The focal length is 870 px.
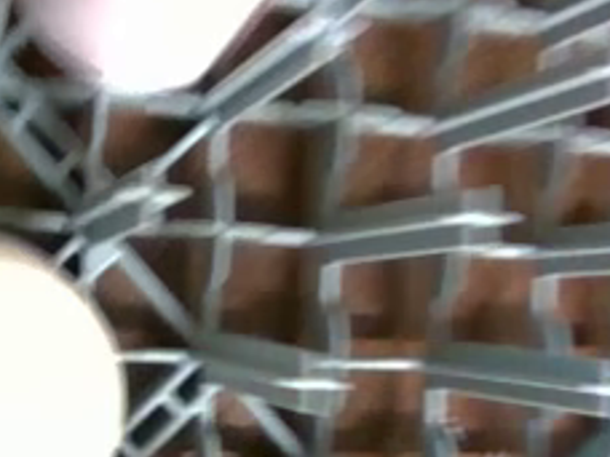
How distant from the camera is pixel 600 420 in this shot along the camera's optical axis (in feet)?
1.04

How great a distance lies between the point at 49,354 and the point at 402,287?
156 millimetres

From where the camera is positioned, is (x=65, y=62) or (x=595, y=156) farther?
(x=595, y=156)

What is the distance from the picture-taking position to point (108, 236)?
0.24 m

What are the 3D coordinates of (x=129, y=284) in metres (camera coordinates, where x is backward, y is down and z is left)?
(-0.253, 0.016, 0.052)

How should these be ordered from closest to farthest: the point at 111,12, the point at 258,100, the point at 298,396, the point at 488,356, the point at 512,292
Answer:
the point at 111,12 → the point at 298,396 → the point at 258,100 → the point at 488,356 → the point at 512,292

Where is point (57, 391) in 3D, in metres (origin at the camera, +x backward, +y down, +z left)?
(-0.154, 0.030, 0.046)

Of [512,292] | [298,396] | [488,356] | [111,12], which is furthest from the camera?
[512,292]

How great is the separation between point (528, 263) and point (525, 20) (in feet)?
0.25

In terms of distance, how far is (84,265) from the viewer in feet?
0.79

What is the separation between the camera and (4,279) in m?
0.15

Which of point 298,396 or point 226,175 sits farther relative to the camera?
point 226,175

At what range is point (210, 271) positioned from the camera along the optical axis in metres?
0.26

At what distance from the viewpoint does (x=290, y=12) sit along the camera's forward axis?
10.55 inches

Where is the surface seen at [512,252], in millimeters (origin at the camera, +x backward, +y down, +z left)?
(-291, 8, -62)

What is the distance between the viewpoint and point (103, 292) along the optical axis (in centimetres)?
25.1

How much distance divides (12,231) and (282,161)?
0.09 metres

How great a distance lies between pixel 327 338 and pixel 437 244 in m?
0.05

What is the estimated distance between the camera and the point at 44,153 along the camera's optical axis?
0.24 meters

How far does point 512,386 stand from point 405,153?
0.253 feet

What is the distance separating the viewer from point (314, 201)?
0.28 meters

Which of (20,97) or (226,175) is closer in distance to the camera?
(20,97)

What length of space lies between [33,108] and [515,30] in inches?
6.17
